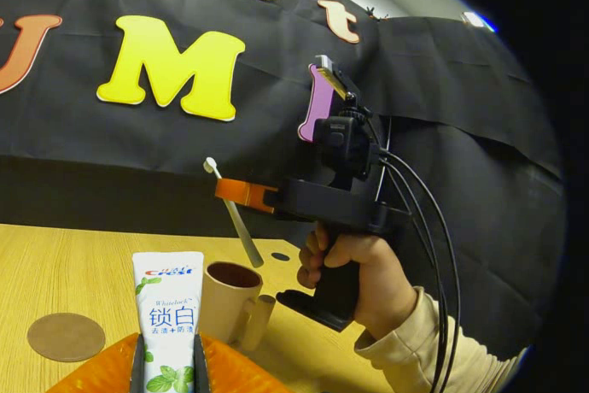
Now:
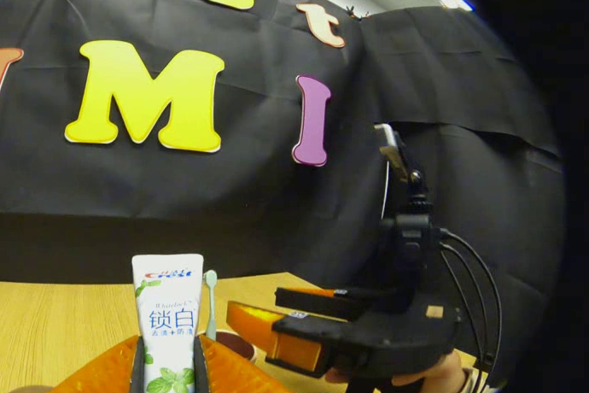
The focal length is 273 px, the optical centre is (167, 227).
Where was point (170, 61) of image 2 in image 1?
[197, 39]
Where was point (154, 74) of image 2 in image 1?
[181, 49]
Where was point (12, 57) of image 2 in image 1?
[51, 23]
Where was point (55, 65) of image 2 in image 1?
[91, 33]
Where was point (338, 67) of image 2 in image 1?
[350, 61]
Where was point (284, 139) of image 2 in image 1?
[292, 118]
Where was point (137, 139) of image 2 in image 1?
[161, 103]
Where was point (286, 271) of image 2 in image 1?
[283, 238]
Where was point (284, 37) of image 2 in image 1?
[302, 28]
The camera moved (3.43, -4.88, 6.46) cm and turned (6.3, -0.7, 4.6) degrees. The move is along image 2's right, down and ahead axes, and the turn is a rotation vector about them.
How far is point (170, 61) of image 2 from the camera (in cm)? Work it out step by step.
In image 1: (197, 39)
Lens distortion: too large to triangulate
Estimated depth ≈ 53.1 cm
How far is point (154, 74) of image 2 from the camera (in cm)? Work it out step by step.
In image 1: (181, 49)
Lens distortion: too large to triangulate
Estimated depth ≈ 52.7 cm
